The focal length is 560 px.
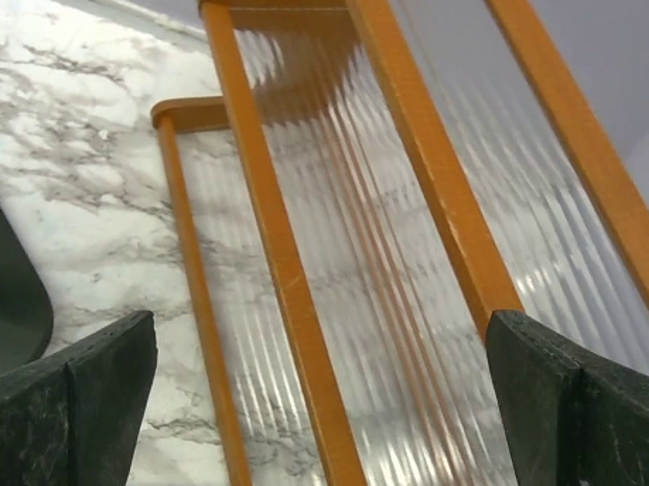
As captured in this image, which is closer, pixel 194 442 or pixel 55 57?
pixel 194 442

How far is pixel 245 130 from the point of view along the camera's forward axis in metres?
0.387

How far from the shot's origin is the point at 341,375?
483 mm

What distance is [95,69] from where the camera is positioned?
1.908ft

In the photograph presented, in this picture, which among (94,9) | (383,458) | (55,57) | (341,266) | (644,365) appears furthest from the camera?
(94,9)

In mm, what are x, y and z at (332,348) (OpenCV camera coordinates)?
(8, 94, 494)

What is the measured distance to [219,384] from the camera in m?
0.433

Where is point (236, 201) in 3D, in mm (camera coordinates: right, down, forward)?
(-84, -40, 544)

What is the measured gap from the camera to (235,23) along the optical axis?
44.3 cm

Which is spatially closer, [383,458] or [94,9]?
[383,458]

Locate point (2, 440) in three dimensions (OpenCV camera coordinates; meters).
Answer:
(-0.047, 0.029, 0.082)

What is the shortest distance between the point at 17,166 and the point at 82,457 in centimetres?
48.0

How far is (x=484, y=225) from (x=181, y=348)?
32.0cm

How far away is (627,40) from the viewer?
536mm

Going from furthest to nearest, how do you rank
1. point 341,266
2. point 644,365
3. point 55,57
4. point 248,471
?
1. point 55,57
2. point 341,266
3. point 248,471
4. point 644,365

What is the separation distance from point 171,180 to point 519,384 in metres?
0.444

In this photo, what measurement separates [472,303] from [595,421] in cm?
12.5

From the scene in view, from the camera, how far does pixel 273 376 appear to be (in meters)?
0.472

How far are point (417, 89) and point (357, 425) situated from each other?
0.310m

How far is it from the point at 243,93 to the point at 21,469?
13.62 inches

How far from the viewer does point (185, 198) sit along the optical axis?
0.505 metres

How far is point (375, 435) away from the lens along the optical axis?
0.465 metres

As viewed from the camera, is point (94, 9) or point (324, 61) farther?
point (94, 9)
